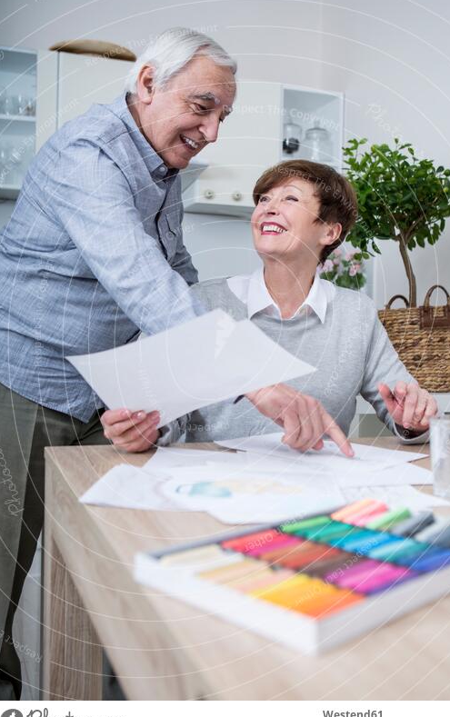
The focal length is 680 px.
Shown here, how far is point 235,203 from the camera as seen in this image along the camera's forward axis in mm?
2282

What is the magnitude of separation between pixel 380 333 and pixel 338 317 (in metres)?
0.08

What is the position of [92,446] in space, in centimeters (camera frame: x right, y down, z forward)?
(-18, 12, 93)

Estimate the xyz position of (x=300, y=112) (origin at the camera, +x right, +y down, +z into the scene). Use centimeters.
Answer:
(27, -89, 246)

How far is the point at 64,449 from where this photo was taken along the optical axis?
0.90m

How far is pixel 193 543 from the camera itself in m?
0.41

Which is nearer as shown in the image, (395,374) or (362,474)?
(362,474)

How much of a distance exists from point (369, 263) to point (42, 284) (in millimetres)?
1512

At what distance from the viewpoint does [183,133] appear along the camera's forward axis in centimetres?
104

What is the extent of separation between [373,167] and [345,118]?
0.88 m

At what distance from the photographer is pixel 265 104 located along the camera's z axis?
90.3 inches

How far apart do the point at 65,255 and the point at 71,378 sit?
0.20 meters

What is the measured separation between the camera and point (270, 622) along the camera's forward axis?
34cm

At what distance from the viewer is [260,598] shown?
35 centimetres

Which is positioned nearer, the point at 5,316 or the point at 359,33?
the point at 5,316

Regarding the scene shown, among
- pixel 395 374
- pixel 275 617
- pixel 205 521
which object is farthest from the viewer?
pixel 395 374

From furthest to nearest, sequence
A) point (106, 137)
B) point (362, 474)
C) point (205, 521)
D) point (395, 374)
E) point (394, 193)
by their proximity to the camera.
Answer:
point (394, 193) → point (395, 374) → point (106, 137) → point (362, 474) → point (205, 521)

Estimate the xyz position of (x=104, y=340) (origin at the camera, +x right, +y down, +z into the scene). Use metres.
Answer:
(-0.19, -0.03, 1.10)

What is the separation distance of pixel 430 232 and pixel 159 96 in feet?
3.00

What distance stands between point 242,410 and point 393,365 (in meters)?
0.30

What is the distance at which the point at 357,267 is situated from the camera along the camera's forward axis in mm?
1834

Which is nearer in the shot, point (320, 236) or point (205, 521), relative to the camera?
point (205, 521)

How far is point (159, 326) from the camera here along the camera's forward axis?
2.63ft
